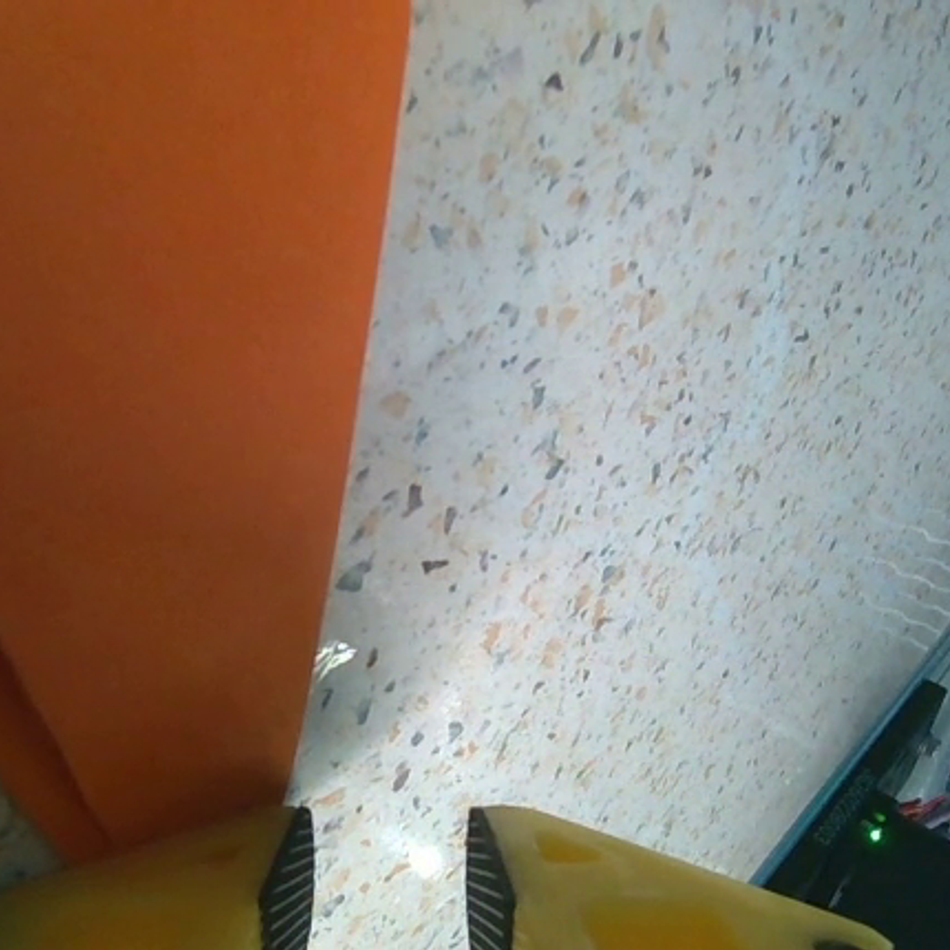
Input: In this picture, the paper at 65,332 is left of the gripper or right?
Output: left
